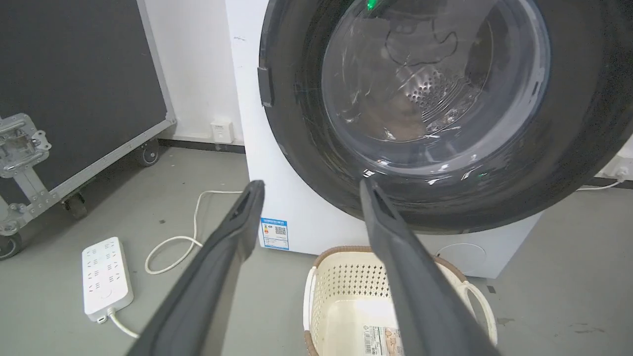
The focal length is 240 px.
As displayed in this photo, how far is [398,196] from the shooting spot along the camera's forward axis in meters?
0.443

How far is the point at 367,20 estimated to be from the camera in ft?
1.191

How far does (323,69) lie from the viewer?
15.81 inches

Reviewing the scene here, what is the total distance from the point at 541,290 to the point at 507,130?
50.3cm

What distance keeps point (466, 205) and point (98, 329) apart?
2.653ft

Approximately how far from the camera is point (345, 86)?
0.424m

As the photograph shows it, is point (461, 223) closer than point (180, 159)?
Yes

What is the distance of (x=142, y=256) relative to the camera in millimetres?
675

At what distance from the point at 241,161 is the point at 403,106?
0.839 meters

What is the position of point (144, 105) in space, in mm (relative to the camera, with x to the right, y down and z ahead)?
(-686, -271, 955)

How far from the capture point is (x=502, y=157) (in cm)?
37.9

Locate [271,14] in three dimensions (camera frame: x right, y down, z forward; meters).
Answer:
(-0.061, -0.224, 0.335)

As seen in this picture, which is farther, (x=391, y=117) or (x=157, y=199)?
(x=157, y=199)

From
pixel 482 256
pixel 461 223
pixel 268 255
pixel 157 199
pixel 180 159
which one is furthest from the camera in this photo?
pixel 180 159

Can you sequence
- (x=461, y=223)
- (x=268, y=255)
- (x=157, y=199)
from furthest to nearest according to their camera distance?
(x=157, y=199), (x=268, y=255), (x=461, y=223)

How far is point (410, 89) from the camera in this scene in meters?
0.418

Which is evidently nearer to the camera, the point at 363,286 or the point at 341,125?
the point at 341,125

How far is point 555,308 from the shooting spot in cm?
54.5

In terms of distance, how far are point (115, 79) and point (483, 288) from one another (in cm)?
129.3

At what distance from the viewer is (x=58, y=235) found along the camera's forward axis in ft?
2.413

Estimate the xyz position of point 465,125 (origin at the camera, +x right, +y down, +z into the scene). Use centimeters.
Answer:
(26.4, -8.3, 42.1)

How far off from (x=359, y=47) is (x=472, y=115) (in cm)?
22.5

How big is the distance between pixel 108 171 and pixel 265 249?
2.920ft
